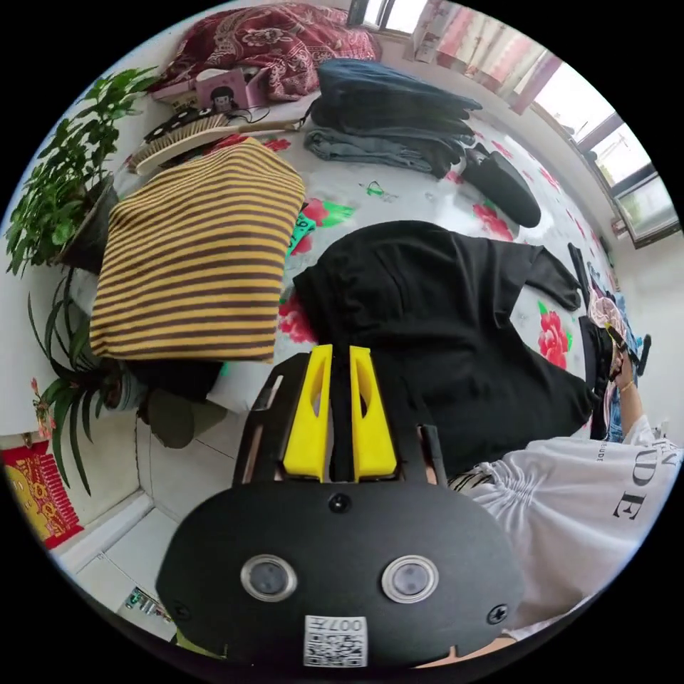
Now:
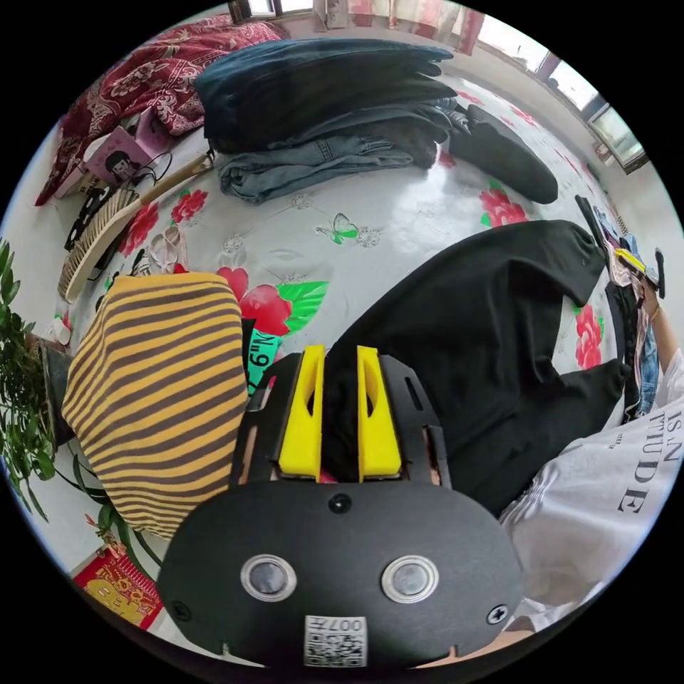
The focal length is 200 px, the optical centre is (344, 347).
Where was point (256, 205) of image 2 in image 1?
[324, 160]
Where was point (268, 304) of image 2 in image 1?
[314, 207]
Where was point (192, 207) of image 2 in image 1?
[277, 147]
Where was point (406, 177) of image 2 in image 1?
[423, 178]
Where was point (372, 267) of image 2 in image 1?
[386, 212]
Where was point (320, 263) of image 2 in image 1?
[354, 199]
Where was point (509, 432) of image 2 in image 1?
[471, 357]
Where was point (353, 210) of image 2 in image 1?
[383, 183]
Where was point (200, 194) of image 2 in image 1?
[285, 142]
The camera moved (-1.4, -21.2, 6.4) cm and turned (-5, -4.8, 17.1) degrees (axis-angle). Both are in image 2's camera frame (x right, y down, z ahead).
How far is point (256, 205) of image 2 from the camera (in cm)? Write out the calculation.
In image 1: (324, 160)
Lens distortion: too large to triangulate
Depth ~ 24.7 cm
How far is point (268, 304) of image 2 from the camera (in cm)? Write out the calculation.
In image 1: (314, 207)
Lens distortion: too large to triangulate
Depth ~ 24.4 cm
